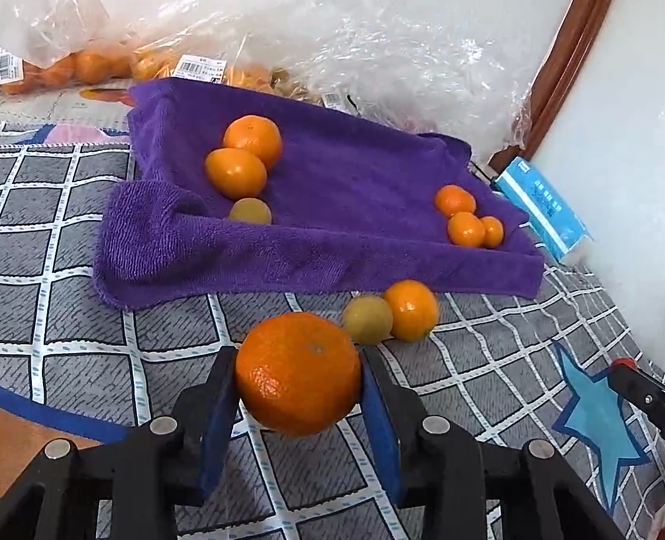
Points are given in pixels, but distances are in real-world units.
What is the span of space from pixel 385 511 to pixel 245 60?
410 mm

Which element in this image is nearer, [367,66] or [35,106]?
[35,106]

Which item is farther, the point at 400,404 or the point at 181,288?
the point at 181,288

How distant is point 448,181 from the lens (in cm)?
39.3

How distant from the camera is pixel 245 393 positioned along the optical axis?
0.095 m

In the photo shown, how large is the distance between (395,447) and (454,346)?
158 mm

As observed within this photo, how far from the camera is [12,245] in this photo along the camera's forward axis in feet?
0.416

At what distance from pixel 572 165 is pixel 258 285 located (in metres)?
0.702

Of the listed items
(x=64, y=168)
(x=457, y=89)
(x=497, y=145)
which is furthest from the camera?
(x=497, y=145)

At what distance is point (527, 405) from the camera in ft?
0.652

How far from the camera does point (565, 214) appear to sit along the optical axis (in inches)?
15.71

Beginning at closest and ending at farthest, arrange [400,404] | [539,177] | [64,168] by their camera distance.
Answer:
[400,404], [64,168], [539,177]

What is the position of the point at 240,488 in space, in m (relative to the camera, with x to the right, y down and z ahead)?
(-0.030, 0.075, 0.106)

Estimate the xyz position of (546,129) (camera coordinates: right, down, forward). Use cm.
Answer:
(45.8, -28.9, 63.0)

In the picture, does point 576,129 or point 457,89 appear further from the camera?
point 576,129

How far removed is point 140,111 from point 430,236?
247 millimetres

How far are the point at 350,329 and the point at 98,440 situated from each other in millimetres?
123

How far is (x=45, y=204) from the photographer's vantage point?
6.02 inches

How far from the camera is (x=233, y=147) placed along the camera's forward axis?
8.92 inches

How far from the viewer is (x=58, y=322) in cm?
11.5

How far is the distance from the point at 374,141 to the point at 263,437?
33.2 cm

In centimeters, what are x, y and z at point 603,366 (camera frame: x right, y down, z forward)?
(26.4, 9.2, 27.0)

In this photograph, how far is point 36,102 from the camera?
215mm
